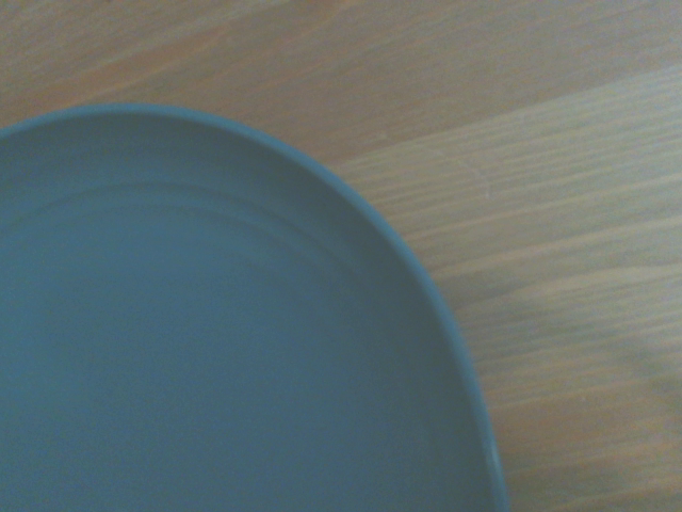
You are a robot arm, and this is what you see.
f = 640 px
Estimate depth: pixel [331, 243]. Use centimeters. Roughly 16.5 cm.
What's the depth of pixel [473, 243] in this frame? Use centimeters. Roughly 16.1 cm.
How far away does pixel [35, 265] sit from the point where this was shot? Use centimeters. Roughly 19.2 cm.
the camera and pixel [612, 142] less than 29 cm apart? Yes.
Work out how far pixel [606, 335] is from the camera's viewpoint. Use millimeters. Roughly 151 mm.
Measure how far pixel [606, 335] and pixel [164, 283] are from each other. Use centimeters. Roughly 11.6 cm.
